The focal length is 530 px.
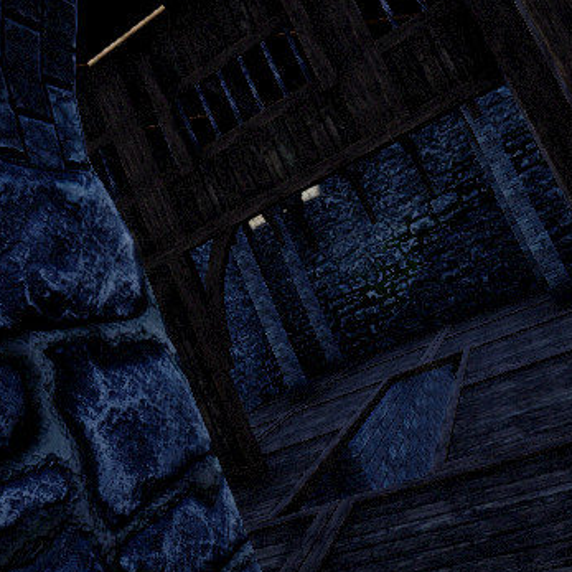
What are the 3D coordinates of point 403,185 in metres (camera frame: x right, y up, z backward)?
(3.82, 3.32, -17.21)

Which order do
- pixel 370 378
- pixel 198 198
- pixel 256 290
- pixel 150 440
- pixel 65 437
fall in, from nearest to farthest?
1. pixel 65 437
2. pixel 150 440
3. pixel 198 198
4. pixel 370 378
5. pixel 256 290

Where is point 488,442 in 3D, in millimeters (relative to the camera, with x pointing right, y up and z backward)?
(1764, -1351, -4707)

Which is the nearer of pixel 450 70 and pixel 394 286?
pixel 450 70

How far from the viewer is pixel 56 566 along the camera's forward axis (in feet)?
4.08

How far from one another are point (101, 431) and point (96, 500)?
0.19 meters

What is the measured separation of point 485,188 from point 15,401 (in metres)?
16.8

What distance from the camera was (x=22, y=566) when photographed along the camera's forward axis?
117 centimetres

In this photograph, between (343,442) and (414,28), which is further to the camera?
(343,442)

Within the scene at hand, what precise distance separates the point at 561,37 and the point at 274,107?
3.47 metres

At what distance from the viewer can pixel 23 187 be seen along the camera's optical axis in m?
1.62

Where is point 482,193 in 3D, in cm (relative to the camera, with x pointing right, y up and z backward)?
(607, 290, -1638)

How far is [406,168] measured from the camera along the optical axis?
17144 mm

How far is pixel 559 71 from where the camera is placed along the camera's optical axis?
10.5 feet

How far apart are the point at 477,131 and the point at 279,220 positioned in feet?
22.2

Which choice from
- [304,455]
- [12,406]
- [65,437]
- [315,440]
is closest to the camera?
[12,406]

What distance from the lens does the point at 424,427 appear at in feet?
35.9

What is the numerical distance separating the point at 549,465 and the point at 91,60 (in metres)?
6.97

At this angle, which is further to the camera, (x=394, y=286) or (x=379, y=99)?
(x=394, y=286)

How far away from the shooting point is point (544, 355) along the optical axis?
6.89 meters

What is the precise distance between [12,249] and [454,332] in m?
13.3

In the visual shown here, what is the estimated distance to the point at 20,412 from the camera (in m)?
1.31

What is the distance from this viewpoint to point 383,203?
1749 cm
